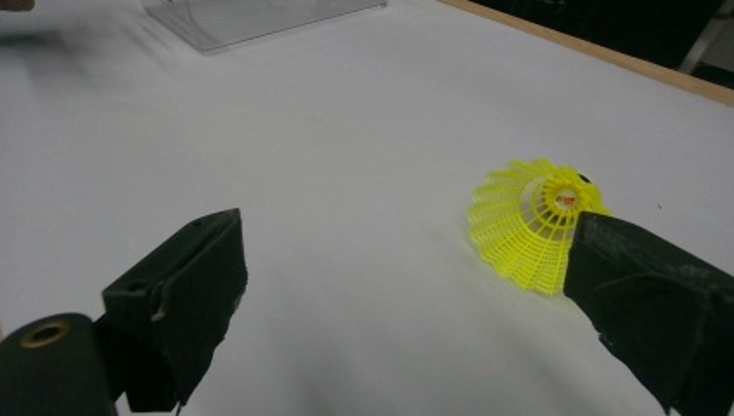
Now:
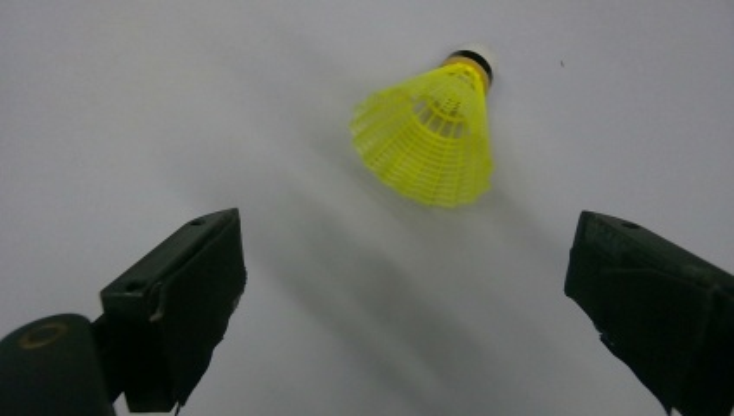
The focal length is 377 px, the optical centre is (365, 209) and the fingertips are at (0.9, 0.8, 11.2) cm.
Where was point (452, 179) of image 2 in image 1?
[551, 272]
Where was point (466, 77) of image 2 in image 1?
[574, 194]
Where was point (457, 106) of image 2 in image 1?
[564, 219]
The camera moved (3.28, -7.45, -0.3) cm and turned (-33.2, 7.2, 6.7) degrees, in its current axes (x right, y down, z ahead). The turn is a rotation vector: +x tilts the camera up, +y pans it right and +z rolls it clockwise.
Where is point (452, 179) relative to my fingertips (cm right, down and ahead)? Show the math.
In image 1: (551, 272)
Lens distortion: small
With the camera's turn undone = (551, 272) rotated by (33.2, -7.2, -6.7) degrees = (501, 25)
Parallax in y = 25 - 179 = -154 px
Pixels from centre = 25 - 209 = -184 px
Depth = (focal length * move down - pixels from centre * move ahead) / parallax = (377 * (-7.45) - (-184) * (-0.3)) / (-154) = (-2808.65 - 55.2) / (-154) = -2863.85 / (-154) = 18.6 cm
Right of the camera = (x - centre x) * depth / focal length = (452 - 365) * 18.6 / 377 = 4.3 cm
Down from the camera = (y - centre y) * depth / focal length = (179 - 209) * 18.6 / 377 = -1.5 cm
From the fingertips = (right, down, depth) - fingertips = (4.3, -1.5, 18.6) - (0.9, 0.8, 11.2) = (3.4, -2.3, 7.4) cm
Would the fingertips close on that exact spot? no
